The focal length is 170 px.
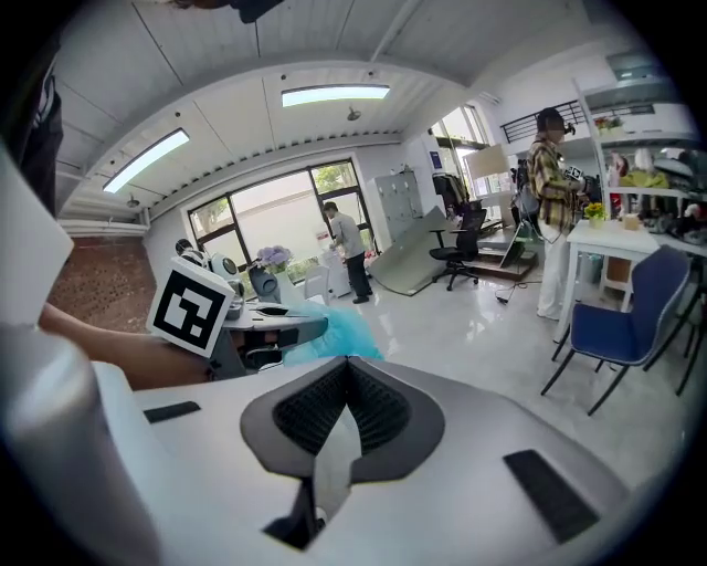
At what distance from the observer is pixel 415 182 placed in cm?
296.6

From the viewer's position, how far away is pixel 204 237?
2727mm

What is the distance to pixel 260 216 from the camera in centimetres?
302.7

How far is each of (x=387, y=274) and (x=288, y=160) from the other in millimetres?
2800

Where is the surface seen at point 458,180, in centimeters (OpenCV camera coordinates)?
(263.5, -235.9, 331.8)

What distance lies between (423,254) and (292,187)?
9.398 feet

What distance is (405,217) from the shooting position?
10.024ft

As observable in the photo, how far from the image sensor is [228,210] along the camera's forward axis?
2.78 m

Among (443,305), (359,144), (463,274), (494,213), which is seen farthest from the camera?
(494,213)

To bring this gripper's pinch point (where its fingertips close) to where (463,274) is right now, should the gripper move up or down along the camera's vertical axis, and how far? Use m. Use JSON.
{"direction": "up", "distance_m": 0.103}

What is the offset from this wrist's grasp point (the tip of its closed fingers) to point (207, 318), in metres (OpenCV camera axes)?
(-0.117, -0.018, 0.012)

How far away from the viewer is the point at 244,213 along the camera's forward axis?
115.11 inches

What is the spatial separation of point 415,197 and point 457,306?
2.36m

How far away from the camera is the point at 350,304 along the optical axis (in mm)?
2666

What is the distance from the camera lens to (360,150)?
3004 millimetres

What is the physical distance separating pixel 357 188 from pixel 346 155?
741mm

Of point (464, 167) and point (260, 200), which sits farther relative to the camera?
point (464, 167)

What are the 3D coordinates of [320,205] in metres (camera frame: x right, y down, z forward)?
(-0.597, -1.503, 3.269)

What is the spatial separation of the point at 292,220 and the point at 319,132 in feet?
5.75

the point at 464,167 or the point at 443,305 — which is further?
the point at 464,167

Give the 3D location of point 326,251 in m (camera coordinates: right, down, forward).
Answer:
(-0.407, -0.461, 2.856)

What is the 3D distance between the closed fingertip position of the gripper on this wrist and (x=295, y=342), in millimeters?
105

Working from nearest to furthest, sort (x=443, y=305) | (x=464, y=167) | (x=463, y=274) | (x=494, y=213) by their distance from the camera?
(x=443, y=305)
(x=463, y=274)
(x=494, y=213)
(x=464, y=167)

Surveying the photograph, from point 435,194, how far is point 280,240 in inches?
135.44

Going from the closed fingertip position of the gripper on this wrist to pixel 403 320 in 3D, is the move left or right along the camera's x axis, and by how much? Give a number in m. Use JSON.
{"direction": "right", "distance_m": 0.615}

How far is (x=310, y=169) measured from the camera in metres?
3.06
